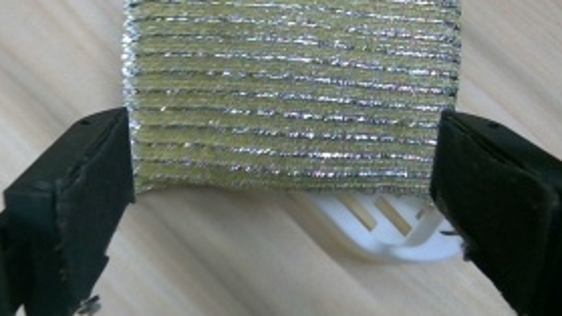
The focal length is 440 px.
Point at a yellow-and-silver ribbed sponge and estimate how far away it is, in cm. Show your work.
Location: (291, 69)
Edges: (123, 62), (457, 79)
Size in the image = sqrt((457 - 123)^2 + (79 - 62)^2) = 334 px
Real size: about 11.7 cm
Depth = focal length * real size / size in the image = 440 * 11.7 / 334 = 15.4 cm
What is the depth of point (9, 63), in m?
0.173
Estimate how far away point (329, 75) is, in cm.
15.0
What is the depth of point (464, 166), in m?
0.086
